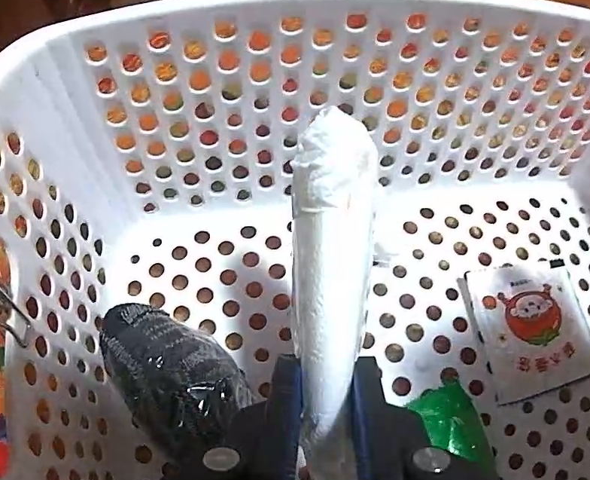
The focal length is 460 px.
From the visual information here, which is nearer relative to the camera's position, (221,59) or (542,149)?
(221,59)

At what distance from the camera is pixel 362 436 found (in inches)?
3.34

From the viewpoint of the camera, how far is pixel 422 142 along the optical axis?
0.684 ft

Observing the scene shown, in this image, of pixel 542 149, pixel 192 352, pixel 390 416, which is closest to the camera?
pixel 390 416

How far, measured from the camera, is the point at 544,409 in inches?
7.23

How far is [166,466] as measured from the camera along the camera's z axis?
0.176 m

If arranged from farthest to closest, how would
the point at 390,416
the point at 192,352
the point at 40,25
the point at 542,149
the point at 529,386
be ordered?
the point at 40,25, the point at 542,149, the point at 529,386, the point at 192,352, the point at 390,416

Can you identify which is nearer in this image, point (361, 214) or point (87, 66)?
point (361, 214)

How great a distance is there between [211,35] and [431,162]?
0.126 metres

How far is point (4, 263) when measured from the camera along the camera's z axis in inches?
4.86

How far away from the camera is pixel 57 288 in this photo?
157mm

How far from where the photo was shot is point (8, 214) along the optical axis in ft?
0.414

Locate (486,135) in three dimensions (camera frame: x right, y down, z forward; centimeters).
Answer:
(9.4, -5.2, 21.0)

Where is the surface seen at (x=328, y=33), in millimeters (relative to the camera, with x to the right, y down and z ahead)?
(11, -75, 156)

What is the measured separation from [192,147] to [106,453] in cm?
13.5

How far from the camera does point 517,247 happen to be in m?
0.224

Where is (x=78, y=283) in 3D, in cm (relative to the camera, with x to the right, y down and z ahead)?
(-9.2, 1.8, 18.0)

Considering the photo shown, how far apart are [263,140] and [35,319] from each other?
0.388 feet

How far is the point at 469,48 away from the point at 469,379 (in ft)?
0.471

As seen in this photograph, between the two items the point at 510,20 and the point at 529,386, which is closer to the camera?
the point at 510,20

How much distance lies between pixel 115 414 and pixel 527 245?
0.220 meters

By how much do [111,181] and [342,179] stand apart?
0.417 ft

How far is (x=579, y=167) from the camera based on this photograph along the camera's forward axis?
0.765ft
